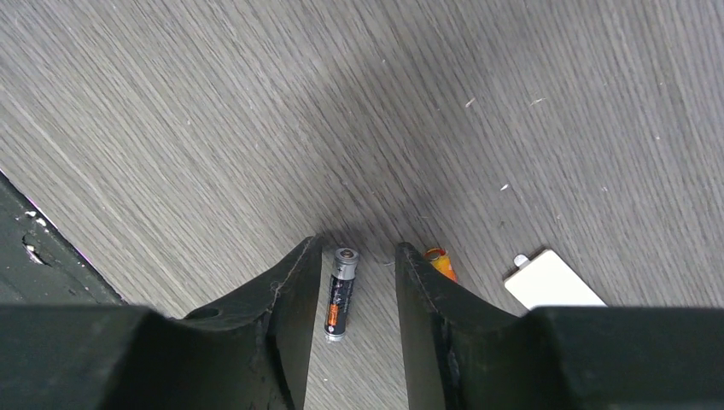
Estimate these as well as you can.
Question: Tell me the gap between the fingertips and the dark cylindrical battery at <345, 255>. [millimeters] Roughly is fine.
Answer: 6 mm.

